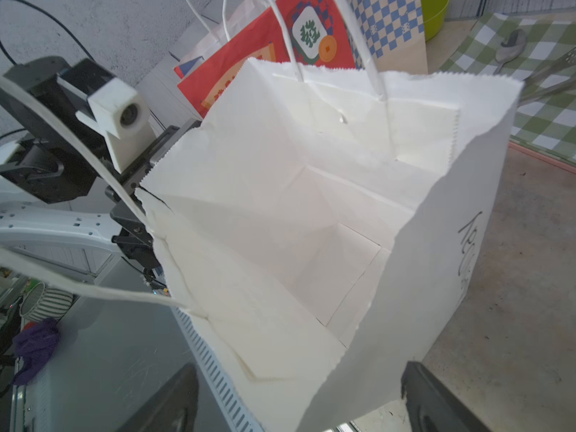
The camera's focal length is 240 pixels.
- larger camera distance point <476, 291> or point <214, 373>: point <214, 373>
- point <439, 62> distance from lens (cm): 45
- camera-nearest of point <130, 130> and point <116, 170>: point <130, 130>
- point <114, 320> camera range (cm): 57
